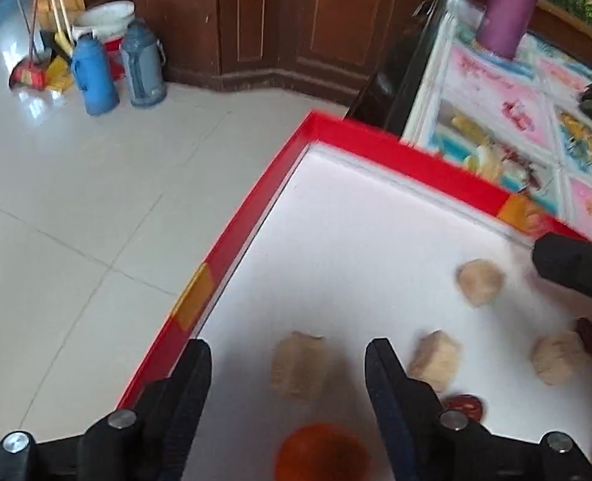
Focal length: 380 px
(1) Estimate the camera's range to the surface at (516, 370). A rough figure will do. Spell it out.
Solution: Six inches.
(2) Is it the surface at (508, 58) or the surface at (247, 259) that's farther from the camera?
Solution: The surface at (508, 58).
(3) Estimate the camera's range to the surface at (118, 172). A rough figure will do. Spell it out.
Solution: Forty-seven inches.
